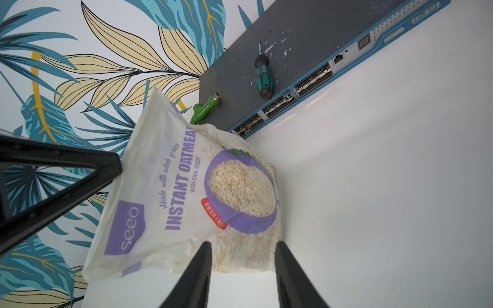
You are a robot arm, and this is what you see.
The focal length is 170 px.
### A person stands opposite the camera, facing it. Is 'reach left from the red tag at (214, 214)' the right advice for getting the purple tag at (124, 229)?
no

### Seen from the camera, which direction should I sweep my arm to get from the red tag at (214, 214) over to the network switch: left or right?
right

### Of the statements the network switch is nearer or the red tag at (214, 214) is nearer, regarding closeness to the lens, which one holds?
the red tag is nearer

### To make the purple tag at (124, 229)'s bounding box enclose the network switch as well, do you extend it on the left or right side?
right

### Zoomed in at the top of this image and scrolling down, which of the red tag at (214, 214) or the network switch comes into view first?
the network switch

### Would a student be correct in claiming the camera is closer to the purple tag at (124, 229) than to the network switch?
yes

